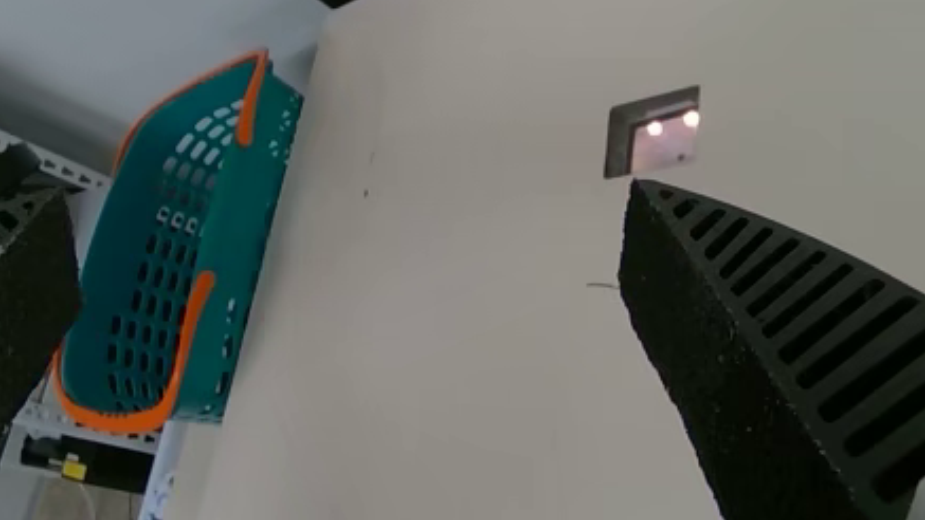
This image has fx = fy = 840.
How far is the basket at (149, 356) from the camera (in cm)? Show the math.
Physical span ≈ 38.6 cm
Edge pixels: (126, 434), (223, 66)
Span in the image = √((223 − 126)² + (434 − 66)²) = 381 px
Depth = focal length × physical span / span in the image = 840 × 38.6 / 381 = 85.1 cm
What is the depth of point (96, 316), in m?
0.90
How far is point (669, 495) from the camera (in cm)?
41.3
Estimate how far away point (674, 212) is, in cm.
10.0
